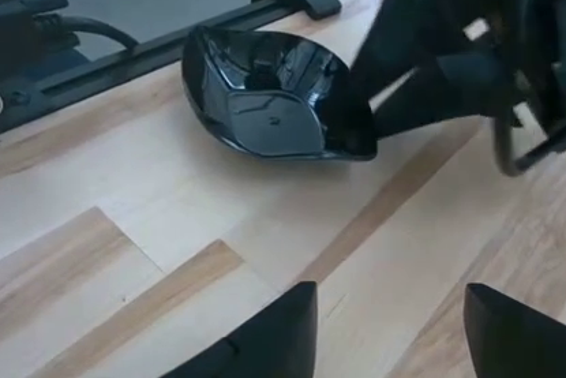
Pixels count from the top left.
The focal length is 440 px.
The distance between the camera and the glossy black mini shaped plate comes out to 19.2 cm.
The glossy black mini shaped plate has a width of 7.6 cm.
